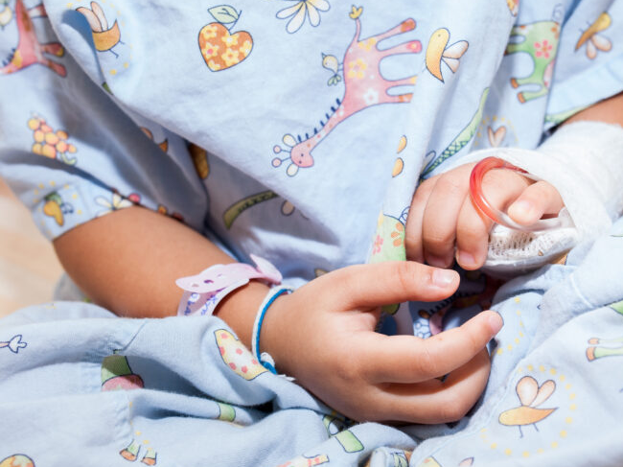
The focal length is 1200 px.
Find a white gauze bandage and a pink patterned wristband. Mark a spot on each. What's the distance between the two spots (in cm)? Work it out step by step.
White gauze bandage: pixel (580, 186), depth ≈ 58.5 cm
Pink patterned wristband: pixel (220, 285), depth ≈ 63.0 cm
Gap in the image plane ≈ 18.8 cm
Depth gap = 63.0 - 58.5 = 4.5 cm
Total distance = √(gap in the image plane² + depth gap²) = √(18.8² + 4.5²) = 19.3 cm
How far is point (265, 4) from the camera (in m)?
0.608
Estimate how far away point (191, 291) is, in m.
0.635
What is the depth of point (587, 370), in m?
0.519
